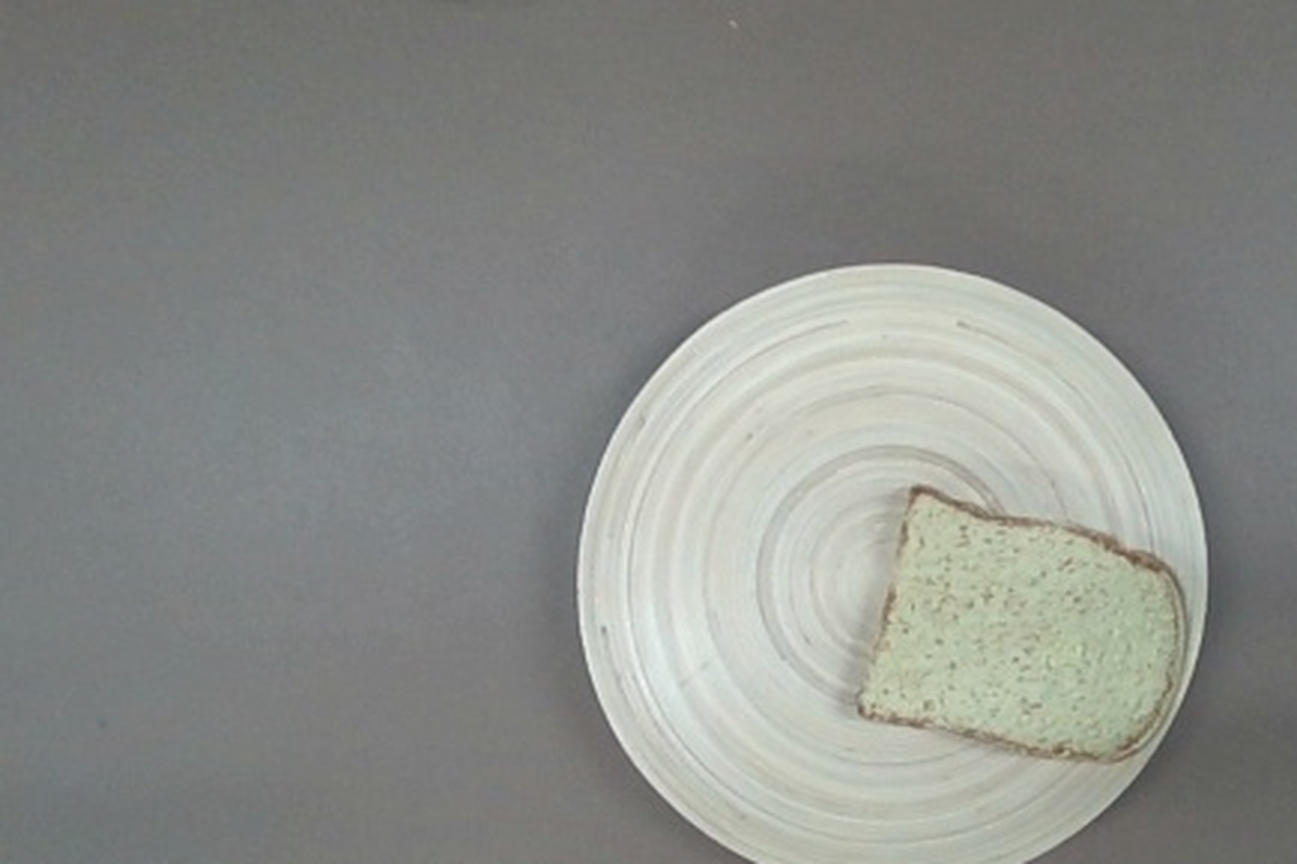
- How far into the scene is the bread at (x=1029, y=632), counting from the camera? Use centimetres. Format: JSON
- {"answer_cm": 56}
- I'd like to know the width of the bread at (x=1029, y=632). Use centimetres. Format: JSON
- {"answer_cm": 14}
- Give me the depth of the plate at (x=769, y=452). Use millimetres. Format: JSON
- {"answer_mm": 575}
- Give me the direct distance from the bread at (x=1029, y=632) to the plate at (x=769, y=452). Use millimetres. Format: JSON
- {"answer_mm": 154}
